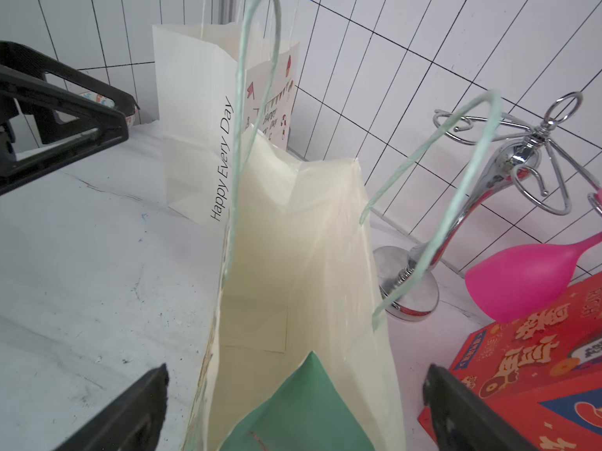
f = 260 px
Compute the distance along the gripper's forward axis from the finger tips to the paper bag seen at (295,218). 19 centimeters.
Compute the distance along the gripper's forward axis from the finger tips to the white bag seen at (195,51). 30 centimeters.
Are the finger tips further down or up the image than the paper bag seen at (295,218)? Down.
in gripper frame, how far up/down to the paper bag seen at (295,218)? Down: 2 centimeters.
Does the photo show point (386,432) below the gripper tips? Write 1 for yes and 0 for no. 1.
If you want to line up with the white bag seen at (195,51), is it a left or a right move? Left.
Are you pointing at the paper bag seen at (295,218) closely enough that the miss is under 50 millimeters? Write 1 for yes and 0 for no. 1
